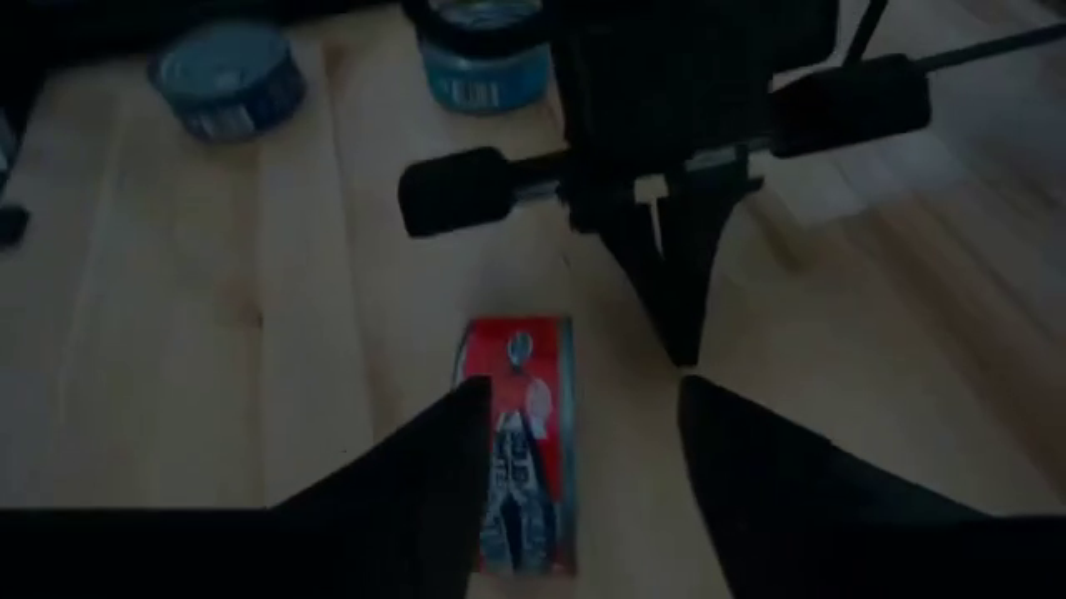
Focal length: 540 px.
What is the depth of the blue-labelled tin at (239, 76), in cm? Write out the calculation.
True span ≈ 7.7 cm
Edges: (172, 107), (291, 53)
Span in pixels = sqrt((291 - 172)^2 + (107 - 53)^2) = 131 px
Distance = focal length * true span / span in pixels = 540 * 7.7 / 131 = 31.7 cm
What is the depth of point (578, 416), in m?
0.23
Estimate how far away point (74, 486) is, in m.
0.22
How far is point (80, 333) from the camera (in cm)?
26.4
